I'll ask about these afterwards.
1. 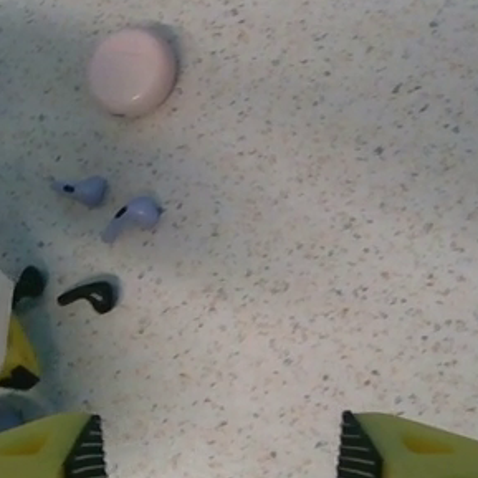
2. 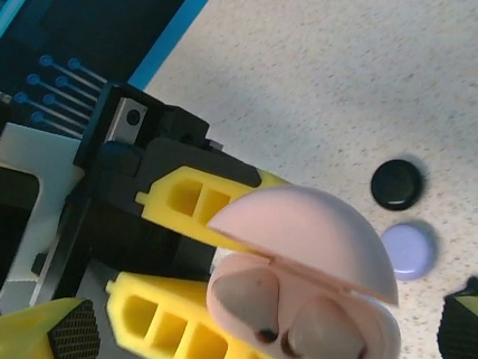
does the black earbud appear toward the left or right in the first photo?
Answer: left
